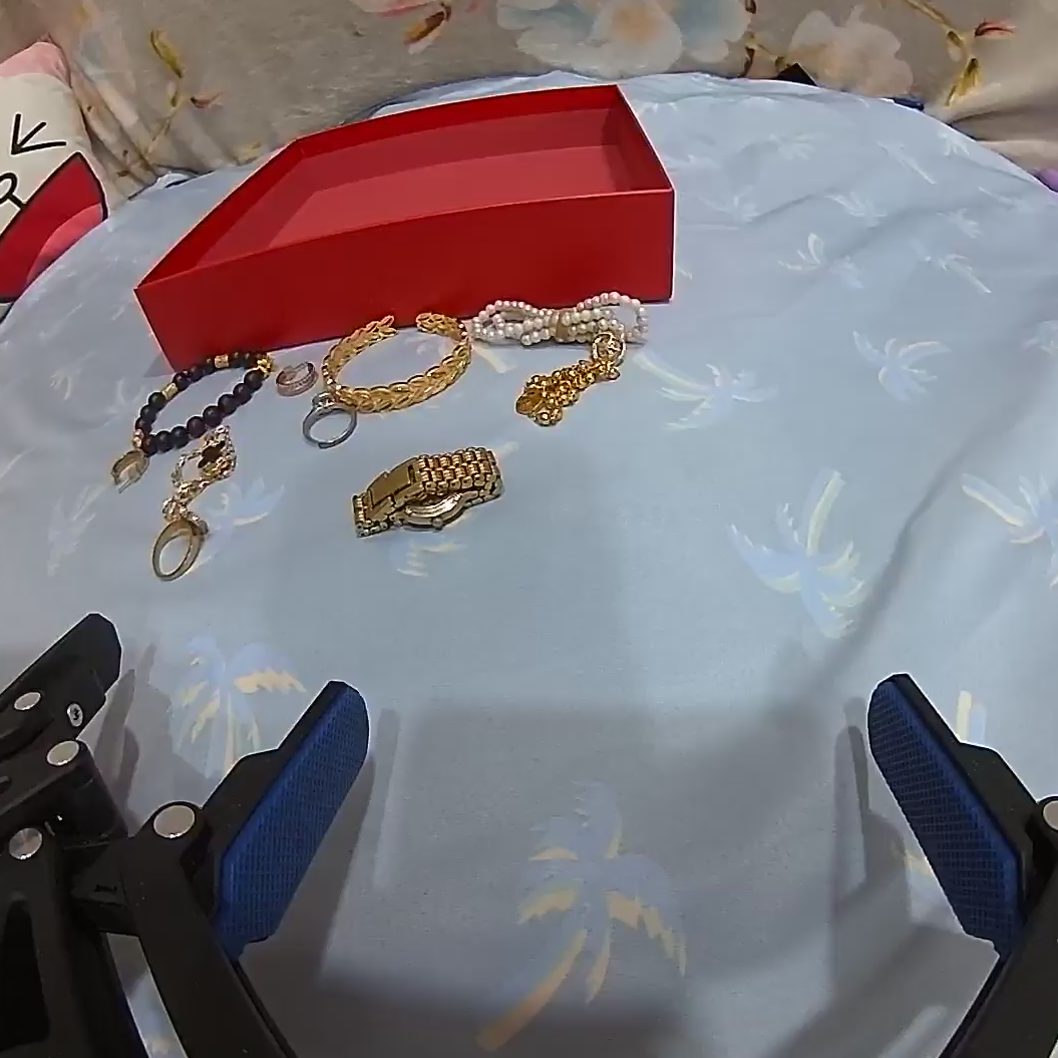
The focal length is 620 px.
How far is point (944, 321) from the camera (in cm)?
24.3
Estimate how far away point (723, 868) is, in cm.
10.7
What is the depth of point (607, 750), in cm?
12.6
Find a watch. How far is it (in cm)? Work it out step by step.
Position in the image: (426, 491)
Opposite edges: (421, 456), (433, 530)
Size in pixels = sqrt((433 - 421)^2 + (530 - 456)^2) = 75 px
Physical size ≈ 2.1 cm
Depth = focal length * physical size / size in pixels = 620 * 2.1 / 75 = 17.4 cm
